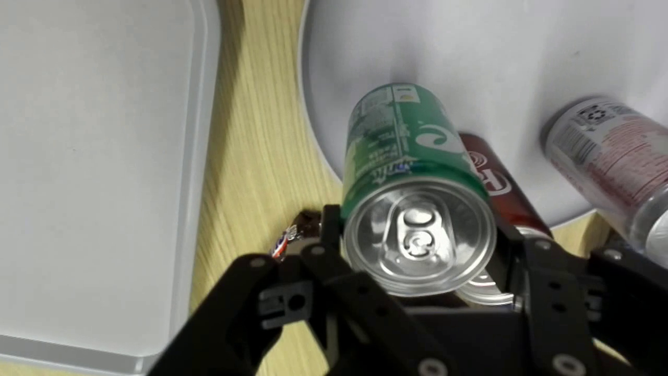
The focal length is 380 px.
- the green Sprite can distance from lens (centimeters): 16
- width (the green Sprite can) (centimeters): 5
